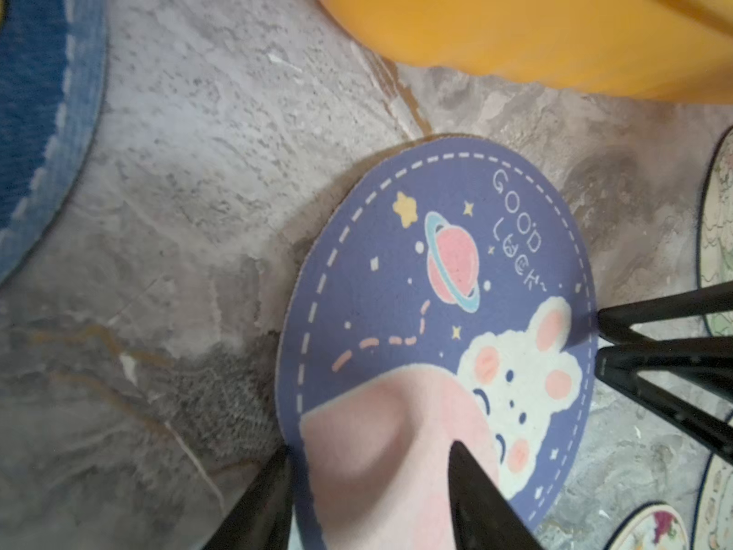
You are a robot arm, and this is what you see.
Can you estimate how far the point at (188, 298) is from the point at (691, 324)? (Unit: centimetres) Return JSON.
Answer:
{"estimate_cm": 32.9}
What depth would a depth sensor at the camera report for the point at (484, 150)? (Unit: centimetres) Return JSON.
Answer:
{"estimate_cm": 12.5}
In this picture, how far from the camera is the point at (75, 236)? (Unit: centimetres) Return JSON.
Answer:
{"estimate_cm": 7.2}
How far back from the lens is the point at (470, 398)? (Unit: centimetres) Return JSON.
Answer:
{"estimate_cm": 12.9}
